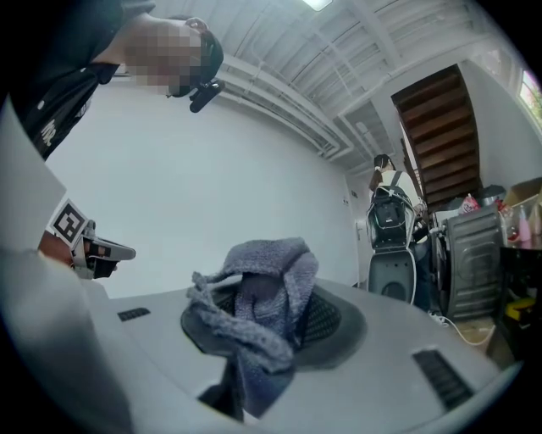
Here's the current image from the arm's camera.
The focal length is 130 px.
What's the camera depth reading for the spot at pixel x=207, y=124? 94 centimeters
Does the spot at pixel x=246, y=133 fall at a range of less than 70 centimeters from the camera? Answer yes or no. no
Estimate depth: the spot at pixel x=346, y=164. 239 centimeters
In terms of distance to the camera, which is greater: the spot at pixel x=203, y=178 or the spot at pixel x=337, y=146? the spot at pixel x=337, y=146
I need to know which of the spot at pixel x=279, y=198 and the spot at pixel x=324, y=130 is farther from the camera. the spot at pixel x=324, y=130
